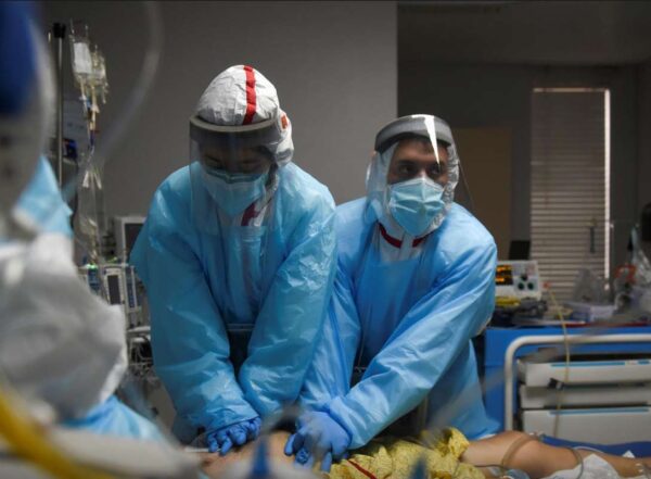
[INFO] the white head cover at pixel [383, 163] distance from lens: 2.89 m
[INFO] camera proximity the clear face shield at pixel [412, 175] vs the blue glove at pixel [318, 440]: the blue glove
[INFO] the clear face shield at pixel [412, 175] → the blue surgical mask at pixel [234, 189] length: 0.54 m
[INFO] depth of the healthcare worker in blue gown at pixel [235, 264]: 2.64 m
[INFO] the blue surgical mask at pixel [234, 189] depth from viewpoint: 2.56 m
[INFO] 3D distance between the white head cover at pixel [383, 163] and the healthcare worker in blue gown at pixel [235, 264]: 0.55 m
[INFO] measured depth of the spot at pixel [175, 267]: 2.62 m
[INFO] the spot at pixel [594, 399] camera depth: 3.45 m
